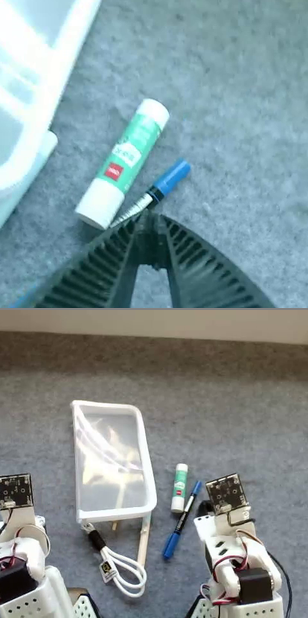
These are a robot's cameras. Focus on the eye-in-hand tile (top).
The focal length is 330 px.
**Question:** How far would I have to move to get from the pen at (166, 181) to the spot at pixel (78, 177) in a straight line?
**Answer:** Best guess: 2.0 inches.

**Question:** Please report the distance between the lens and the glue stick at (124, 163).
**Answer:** Depth: 7.3 inches.

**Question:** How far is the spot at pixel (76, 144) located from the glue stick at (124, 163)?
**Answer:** Just about 1.5 inches.

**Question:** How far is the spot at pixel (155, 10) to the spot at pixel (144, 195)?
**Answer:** It's about 5.6 inches.

